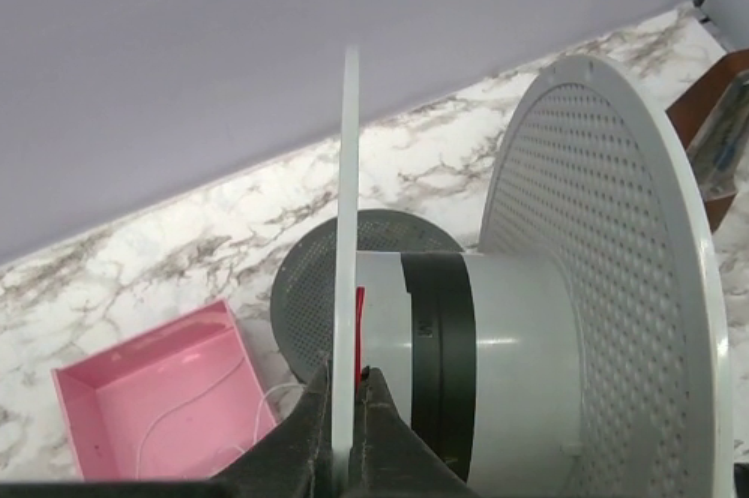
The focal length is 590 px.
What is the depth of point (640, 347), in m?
0.12
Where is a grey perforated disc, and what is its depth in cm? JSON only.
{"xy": [592, 194], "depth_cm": 14.7}
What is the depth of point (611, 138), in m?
0.14
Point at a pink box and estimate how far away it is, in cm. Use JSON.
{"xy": [161, 407], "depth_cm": 58.3}
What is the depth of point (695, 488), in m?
0.10
